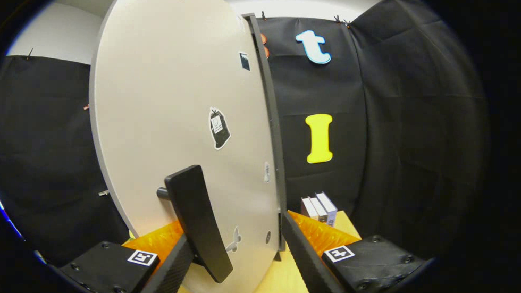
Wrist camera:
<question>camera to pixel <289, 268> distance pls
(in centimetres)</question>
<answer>The camera is 46.9 centimetres from pixel <289, 268>.</answer>
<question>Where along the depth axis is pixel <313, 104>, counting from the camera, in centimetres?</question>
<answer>The depth is 88.2 centimetres.</answer>
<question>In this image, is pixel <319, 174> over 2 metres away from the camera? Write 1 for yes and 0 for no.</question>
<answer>0</answer>
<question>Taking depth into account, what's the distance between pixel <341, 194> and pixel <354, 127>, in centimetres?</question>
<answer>Around 48.7 centimetres, point to point.</answer>
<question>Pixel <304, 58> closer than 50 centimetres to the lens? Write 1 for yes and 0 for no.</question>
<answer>0</answer>
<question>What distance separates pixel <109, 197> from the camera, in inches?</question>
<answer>Depth: 29.1 inches.</answer>
